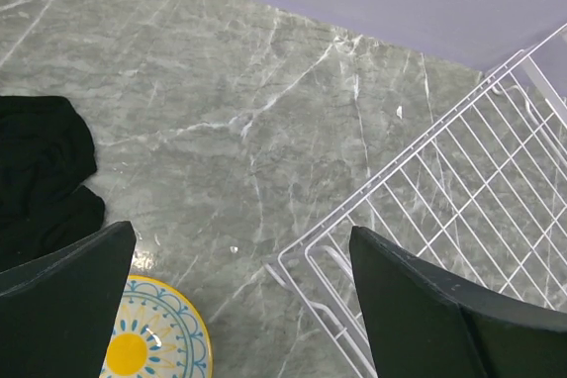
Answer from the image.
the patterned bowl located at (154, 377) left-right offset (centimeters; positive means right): -7
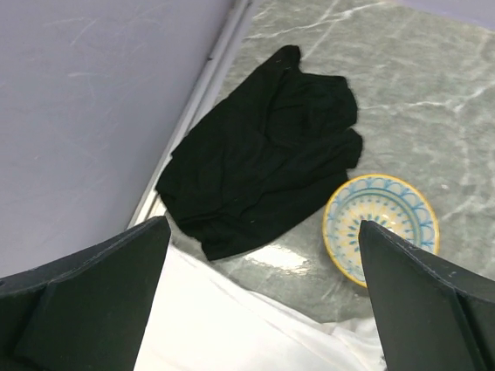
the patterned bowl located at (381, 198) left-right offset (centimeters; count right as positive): +13
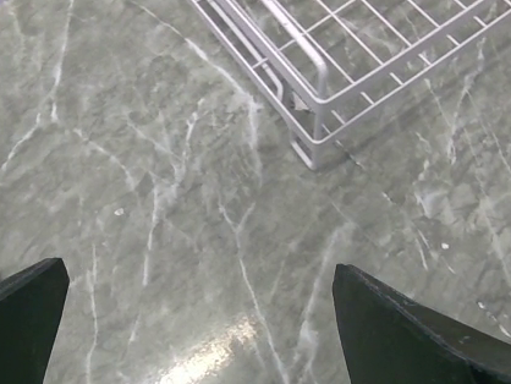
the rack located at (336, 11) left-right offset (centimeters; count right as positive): +11
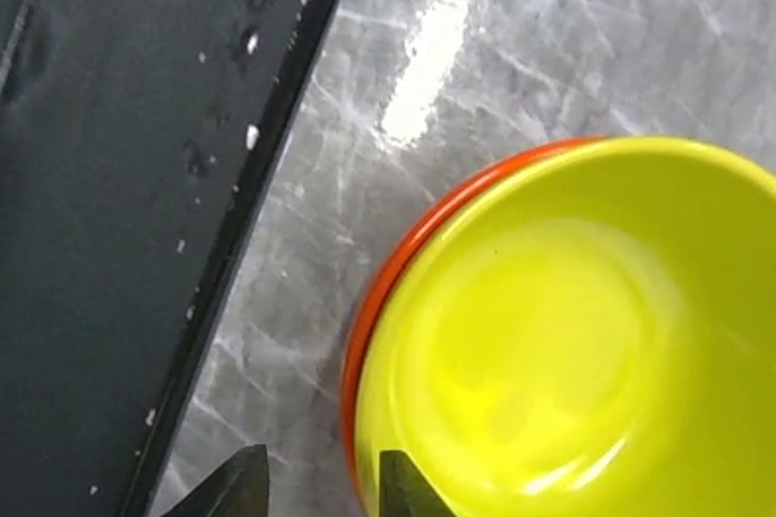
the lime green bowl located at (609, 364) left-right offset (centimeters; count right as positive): +8
